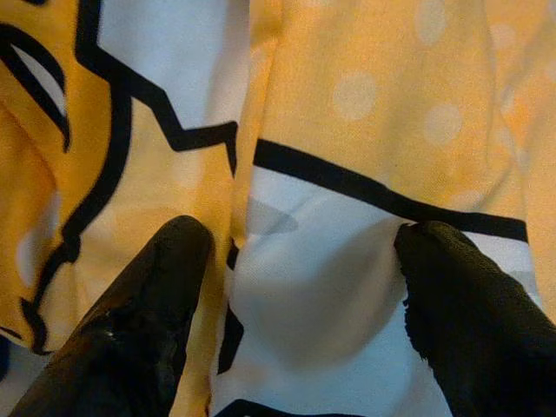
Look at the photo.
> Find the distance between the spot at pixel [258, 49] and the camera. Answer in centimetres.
8.5 cm
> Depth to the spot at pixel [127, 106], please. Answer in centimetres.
10.3 cm
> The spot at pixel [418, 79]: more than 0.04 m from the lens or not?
Yes
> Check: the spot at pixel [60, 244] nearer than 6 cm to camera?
No
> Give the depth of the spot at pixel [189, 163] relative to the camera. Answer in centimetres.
10.6 cm
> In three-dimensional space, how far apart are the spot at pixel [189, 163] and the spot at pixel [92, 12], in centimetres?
4.7 cm
